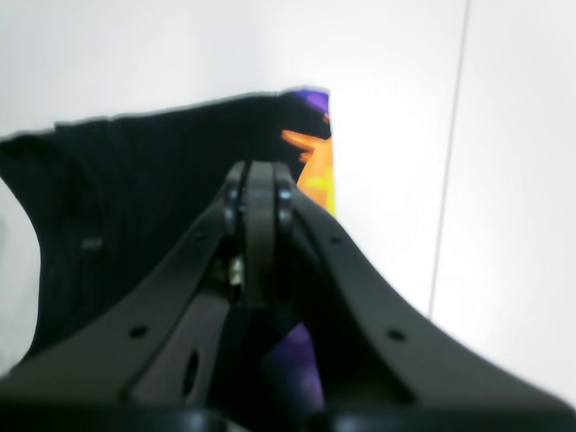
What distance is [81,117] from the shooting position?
0.819 feet

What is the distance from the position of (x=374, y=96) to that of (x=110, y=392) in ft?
0.69

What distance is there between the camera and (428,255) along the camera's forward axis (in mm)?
204

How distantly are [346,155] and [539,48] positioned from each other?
0.401 feet

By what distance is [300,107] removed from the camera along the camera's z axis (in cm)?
21.9

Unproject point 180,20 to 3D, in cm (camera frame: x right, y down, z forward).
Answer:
(-8.0, -14.5, 23.8)

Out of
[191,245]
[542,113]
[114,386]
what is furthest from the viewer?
[542,113]

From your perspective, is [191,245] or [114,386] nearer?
[114,386]

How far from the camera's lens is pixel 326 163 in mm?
214

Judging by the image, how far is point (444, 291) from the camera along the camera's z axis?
0.20 metres

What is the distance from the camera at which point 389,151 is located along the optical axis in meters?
0.21

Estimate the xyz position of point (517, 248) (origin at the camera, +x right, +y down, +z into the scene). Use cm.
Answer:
(13.0, 1.8, 19.6)

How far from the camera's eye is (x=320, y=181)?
21.3 cm

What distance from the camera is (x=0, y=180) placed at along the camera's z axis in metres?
0.27

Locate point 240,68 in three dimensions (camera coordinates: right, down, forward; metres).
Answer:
(-0.033, -0.104, 0.229)

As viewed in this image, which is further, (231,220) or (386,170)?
(386,170)

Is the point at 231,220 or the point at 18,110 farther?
the point at 18,110

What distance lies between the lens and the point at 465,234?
0.20m

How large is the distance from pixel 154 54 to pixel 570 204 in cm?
28.6

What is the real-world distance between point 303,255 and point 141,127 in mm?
197

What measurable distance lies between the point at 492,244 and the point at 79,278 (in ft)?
0.90

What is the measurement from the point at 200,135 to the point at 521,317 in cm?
22.3

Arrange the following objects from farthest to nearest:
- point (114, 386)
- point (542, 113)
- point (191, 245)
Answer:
point (542, 113)
point (191, 245)
point (114, 386)
